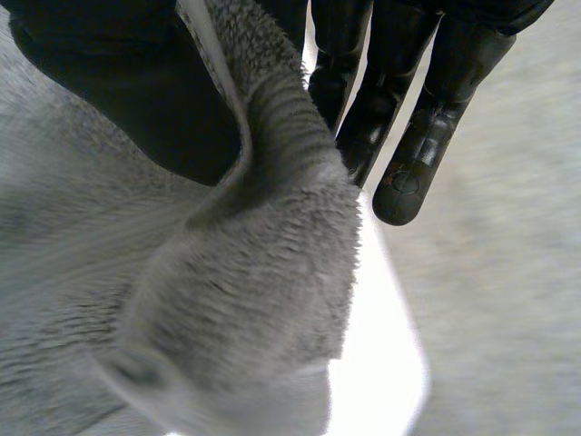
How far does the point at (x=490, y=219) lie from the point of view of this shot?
55.4cm.
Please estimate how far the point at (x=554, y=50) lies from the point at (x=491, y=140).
13.4cm.
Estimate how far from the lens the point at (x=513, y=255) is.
54.3cm.
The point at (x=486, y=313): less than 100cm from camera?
Yes.
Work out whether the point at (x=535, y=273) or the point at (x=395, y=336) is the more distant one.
The point at (x=395, y=336).
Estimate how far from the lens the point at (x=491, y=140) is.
53.7cm.
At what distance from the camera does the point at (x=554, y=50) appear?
47.7cm.
